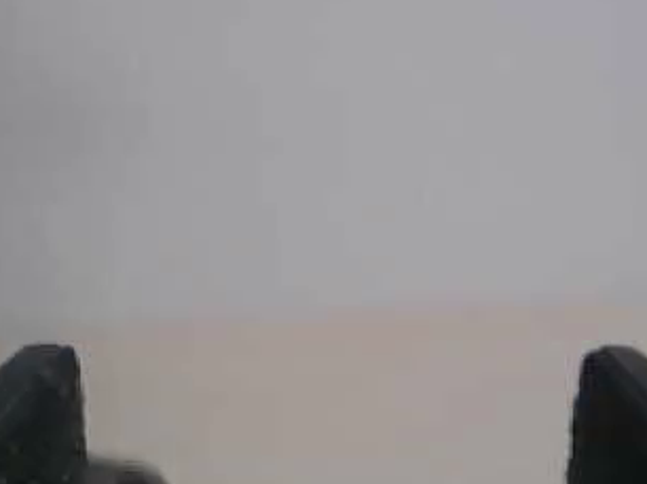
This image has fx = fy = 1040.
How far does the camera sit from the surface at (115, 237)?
Approx. 698 mm
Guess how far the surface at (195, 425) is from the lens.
Approx. 603 mm
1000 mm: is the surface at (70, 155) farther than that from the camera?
No
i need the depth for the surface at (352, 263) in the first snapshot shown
Approx. 711 mm
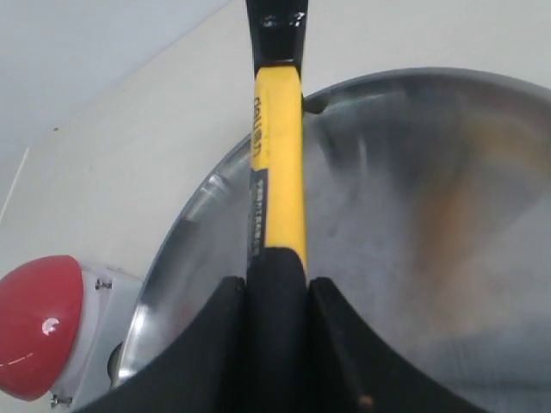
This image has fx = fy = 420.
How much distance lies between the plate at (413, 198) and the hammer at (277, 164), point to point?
Approx. 81 mm
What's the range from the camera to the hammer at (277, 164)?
Approx. 112 mm
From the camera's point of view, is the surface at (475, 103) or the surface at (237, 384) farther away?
The surface at (475, 103)
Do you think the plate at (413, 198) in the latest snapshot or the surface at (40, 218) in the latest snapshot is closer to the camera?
The plate at (413, 198) in the latest snapshot
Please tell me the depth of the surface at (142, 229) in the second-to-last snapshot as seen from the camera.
Approx. 696 mm
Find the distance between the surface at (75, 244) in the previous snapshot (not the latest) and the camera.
Approx. 699 mm
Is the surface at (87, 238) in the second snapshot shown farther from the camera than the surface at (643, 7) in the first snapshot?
No
